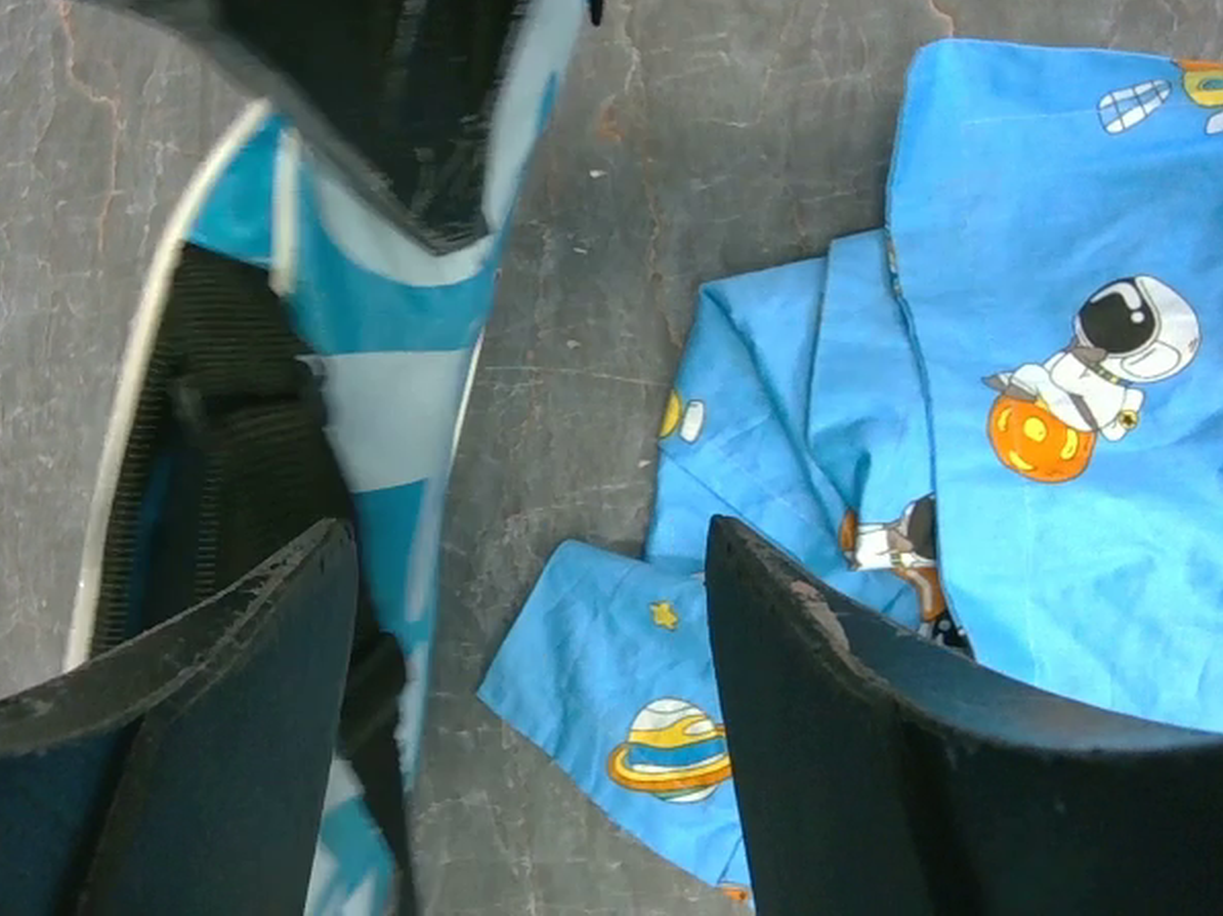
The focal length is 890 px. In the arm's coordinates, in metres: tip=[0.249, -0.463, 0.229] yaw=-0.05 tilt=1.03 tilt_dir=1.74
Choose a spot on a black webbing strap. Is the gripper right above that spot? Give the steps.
Black webbing strap: pixel (246, 398)
Going straight down, the gripper lands at: (716, 530)
Error right in the image ≈ -0.045 m
Error up in the image ≈ 0.024 m
Image right, in the arm's axes = (cos(yaw), sin(yaw)) = (cos(-0.05), sin(-0.05)) = (0.999, -0.050)
Image up, in the arm's axes = (-sin(yaw), cos(yaw)) = (0.050, 0.999)
Move = error right × image right + error up × image up = -0.045 × (0.999, -0.050) + 0.024 × (0.050, 0.999) = (-0.044, 0.026) m
Target = tip + move = (0.249, -0.463) + (-0.044, 0.026) = (0.205, -0.437) m
Length of the move = √((-0.044)² + 0.026²) = 0.051 m
Lined up (within 0.02 m)? 0.051 ≥ 0.02, so no
